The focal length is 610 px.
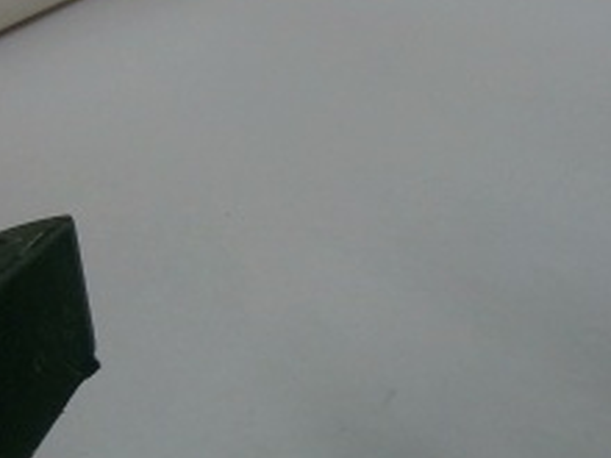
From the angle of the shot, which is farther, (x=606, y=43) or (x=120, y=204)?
(x=606, y=43)

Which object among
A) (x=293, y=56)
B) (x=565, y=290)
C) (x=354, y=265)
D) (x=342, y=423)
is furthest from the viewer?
(x=293, y=56)

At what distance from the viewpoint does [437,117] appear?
10.35 inches

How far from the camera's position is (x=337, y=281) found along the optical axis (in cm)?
20.1

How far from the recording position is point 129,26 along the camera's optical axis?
397 mm

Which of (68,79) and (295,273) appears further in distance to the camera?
(68,79)

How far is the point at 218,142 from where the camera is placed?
27.5 centimetres

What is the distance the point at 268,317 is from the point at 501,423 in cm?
7.8

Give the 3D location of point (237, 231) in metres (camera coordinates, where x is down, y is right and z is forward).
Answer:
(0.001, -0.025, 0.228)

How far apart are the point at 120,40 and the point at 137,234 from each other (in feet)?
0.639

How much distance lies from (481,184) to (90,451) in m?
0.159

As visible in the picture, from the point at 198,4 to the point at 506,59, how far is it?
21.7cm

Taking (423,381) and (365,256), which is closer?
(423,381)

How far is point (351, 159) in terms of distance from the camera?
0.819ft

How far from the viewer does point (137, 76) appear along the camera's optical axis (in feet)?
1.114

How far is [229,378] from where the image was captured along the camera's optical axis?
0.179 m

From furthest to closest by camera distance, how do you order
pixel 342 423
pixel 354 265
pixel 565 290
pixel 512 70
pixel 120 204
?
pixel 512 70 → pixel 120 204 → pixel 354 265 → pixel 565 290 → pixel 342 423

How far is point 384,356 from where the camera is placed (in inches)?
6.91

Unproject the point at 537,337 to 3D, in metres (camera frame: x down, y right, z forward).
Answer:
(0.032, 0.068, 0.171)

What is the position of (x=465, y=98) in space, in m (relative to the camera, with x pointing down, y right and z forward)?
(-0.059, 0.073, 0.272)

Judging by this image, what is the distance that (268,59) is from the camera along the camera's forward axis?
1.086 feet

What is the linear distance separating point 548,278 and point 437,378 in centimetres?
5.2

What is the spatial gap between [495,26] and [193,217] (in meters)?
0.196
